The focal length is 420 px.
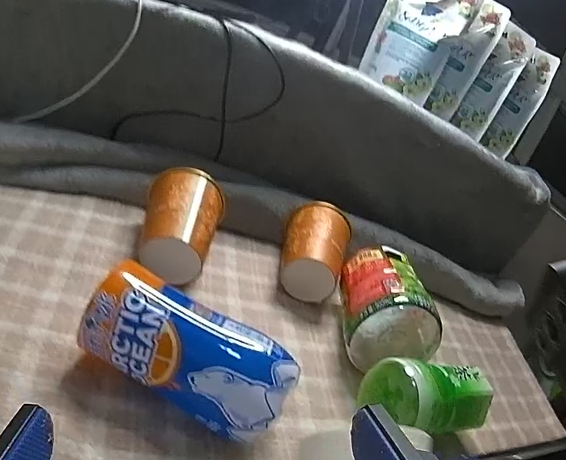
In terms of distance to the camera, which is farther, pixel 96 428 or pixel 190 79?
pixel 190 79

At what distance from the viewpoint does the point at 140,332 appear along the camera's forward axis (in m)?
0.210

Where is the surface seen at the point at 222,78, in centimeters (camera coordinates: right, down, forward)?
(-5.3, -14.8, 39.0)

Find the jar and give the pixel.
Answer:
[389, 308]

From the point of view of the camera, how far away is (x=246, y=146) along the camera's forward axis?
0.434 metres

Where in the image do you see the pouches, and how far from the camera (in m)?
(460, 57), 0.546 m

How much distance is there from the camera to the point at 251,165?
0.446m

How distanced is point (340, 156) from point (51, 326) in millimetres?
340

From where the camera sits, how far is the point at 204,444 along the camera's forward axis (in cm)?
21.9

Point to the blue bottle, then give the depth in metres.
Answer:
(186, 361), 0.208 metres

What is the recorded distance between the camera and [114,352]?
0.211 metres

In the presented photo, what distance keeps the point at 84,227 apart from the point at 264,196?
0.180 metres

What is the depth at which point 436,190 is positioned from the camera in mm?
508

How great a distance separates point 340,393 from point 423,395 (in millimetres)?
76

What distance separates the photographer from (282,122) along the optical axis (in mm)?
427

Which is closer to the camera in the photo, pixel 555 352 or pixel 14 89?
pixel 555 352

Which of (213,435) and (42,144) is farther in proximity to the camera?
(42,144)

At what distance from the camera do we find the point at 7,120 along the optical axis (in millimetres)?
350

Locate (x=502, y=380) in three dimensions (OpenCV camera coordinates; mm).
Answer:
(276, 167, 442)

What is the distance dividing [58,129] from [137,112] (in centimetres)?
8.0
